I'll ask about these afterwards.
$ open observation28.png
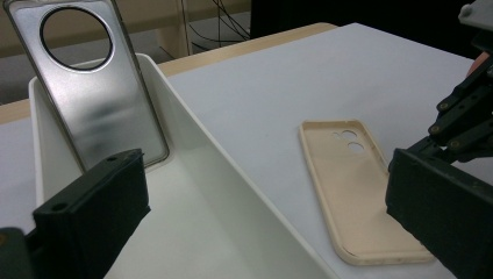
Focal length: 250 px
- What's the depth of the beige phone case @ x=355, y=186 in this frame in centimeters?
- 25.2 cm
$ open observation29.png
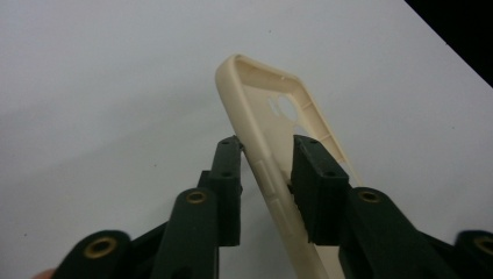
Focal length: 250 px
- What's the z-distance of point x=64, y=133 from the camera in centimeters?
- 18.1 cm
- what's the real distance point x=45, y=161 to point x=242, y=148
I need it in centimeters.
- 14.6 cm
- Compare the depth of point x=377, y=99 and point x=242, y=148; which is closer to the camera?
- point x=242, y=148
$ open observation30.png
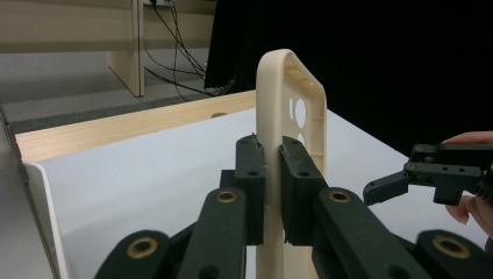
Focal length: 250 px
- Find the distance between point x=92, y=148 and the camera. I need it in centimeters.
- 34.6 cm
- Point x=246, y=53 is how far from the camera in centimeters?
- 139.8 cm
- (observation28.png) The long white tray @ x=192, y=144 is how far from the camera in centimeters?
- 19.8 cm
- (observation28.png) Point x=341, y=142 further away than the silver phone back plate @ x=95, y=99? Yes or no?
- yes
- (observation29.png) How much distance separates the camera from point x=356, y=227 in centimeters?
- 6.5 cm
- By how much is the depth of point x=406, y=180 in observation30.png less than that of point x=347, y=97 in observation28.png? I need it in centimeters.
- 16.4 cm
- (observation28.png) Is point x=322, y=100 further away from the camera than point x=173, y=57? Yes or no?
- no
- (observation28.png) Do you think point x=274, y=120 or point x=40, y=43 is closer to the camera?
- point x=40, y=43
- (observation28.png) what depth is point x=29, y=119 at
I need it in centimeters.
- 32.5 cm
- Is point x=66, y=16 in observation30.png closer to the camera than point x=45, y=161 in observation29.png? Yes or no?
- no
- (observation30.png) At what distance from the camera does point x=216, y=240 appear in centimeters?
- 5.4 cm
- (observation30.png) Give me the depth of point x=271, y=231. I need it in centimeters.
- 10.0 cm
